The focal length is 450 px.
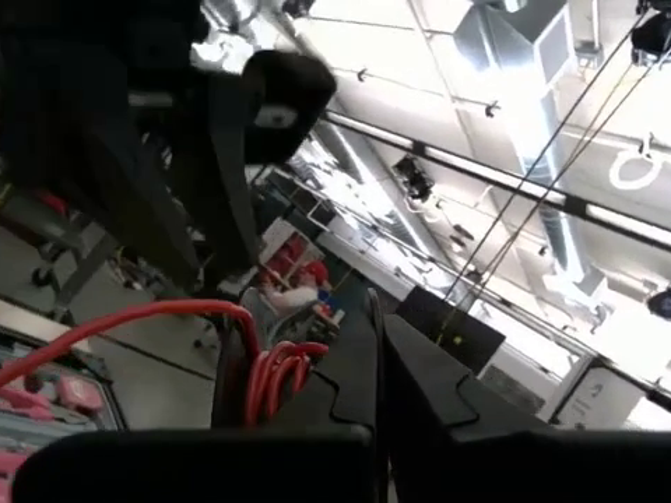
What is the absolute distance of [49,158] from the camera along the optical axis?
15.1 centimetres

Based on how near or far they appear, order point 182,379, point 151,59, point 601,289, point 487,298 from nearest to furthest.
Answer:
point 151,59 < point 182,379 < point 601,289 < point 487,298

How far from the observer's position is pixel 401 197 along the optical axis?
519.9 cm

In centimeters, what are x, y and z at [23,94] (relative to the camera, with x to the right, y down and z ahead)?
(-9.5, -4.8, 13.5)

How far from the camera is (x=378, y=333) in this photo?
90mm

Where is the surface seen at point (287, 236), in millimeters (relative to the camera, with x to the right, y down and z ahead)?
(-499, -149, 4683)

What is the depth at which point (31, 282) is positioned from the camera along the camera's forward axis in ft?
8.698

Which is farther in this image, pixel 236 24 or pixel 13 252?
pixel 236 24

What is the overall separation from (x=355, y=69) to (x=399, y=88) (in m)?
0.538

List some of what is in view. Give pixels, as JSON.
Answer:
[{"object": "black spool", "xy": [280, 377]}]

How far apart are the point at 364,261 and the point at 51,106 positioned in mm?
5044

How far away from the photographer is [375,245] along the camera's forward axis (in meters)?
5.185

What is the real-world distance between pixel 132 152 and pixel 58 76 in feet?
0.100

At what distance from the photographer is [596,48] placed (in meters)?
2.541

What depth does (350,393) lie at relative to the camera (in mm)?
65

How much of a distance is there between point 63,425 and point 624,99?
313.2 centimetres

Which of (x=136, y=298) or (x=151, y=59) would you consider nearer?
(x=151, y=59)

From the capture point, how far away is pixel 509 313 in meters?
5.127
